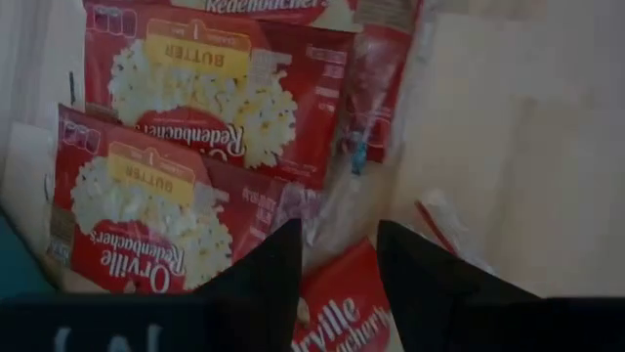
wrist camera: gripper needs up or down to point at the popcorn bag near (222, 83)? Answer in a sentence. Shift up.
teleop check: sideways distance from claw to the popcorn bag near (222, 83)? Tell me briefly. 5.8 cm to the left, roughly.
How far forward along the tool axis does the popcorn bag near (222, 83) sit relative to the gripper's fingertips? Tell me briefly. Estimated 7.4 cm.
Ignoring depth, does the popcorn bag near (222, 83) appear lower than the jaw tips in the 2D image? No.
